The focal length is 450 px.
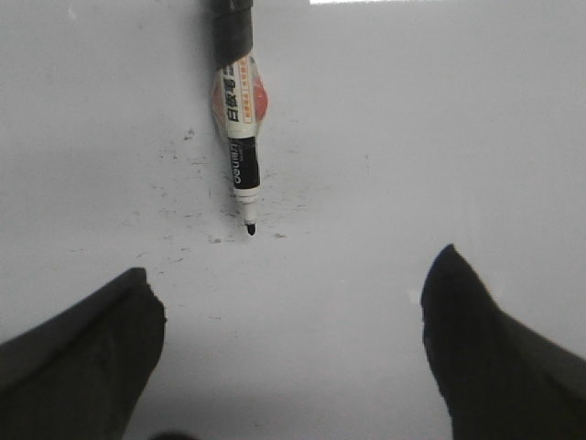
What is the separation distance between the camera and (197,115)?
0.806 feet

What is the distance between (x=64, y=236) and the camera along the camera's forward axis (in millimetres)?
271

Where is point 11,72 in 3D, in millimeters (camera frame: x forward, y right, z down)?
(232, -145, -65)

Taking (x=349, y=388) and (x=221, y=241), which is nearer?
(x=221, y=241)

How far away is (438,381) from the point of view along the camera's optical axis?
104 mm

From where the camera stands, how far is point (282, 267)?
284 mm

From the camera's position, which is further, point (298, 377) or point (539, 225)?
point (298, 377)

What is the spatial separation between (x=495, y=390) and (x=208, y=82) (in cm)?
20.3

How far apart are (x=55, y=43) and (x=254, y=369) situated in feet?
0.773

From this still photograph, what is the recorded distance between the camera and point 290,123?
0.818ft

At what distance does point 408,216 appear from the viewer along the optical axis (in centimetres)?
27.4

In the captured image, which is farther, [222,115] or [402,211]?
[402,211]

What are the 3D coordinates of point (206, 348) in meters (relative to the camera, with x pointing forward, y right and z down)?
(0.308, -0.060, 0.102)

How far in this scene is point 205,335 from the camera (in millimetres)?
303

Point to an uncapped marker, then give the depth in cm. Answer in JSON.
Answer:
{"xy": [240, 119], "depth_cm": 22.2}

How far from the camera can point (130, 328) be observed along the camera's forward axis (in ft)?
0.318

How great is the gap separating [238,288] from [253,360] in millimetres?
61

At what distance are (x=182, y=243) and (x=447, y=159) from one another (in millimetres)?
165
